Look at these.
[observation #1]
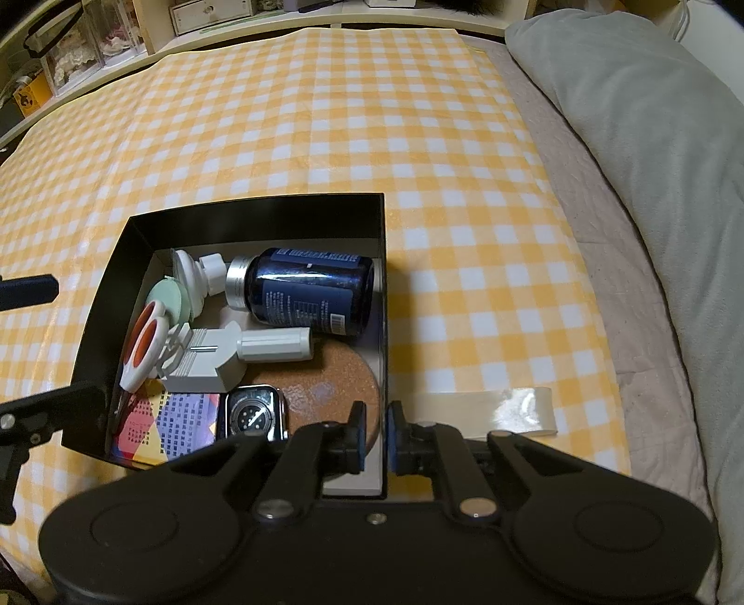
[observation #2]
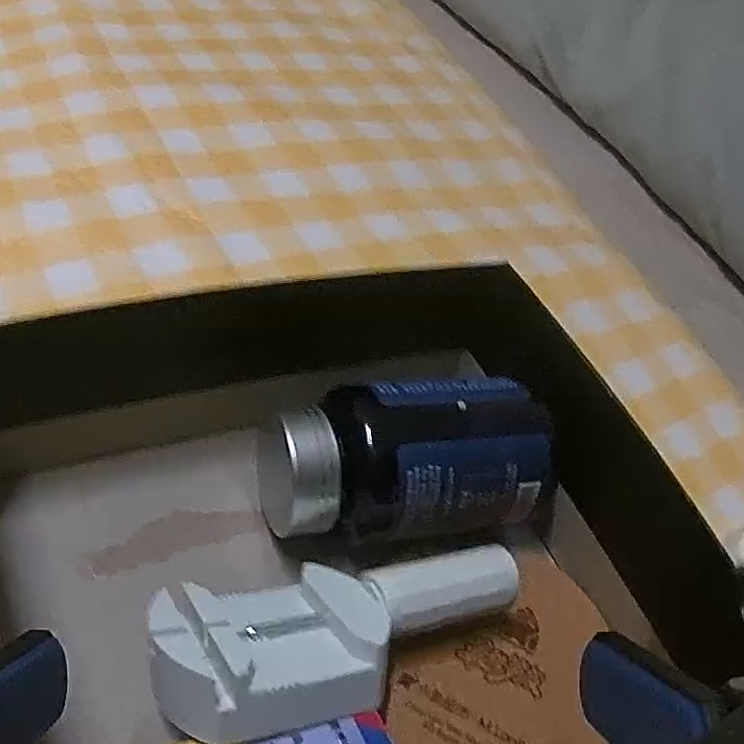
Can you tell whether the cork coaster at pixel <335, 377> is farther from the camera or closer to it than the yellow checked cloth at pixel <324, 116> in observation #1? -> closer
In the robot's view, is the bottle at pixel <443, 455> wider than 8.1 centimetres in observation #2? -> no
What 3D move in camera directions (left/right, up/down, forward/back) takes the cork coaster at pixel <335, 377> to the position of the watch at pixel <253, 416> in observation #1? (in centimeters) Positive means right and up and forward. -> [-4.7, -2.1, -2.4]
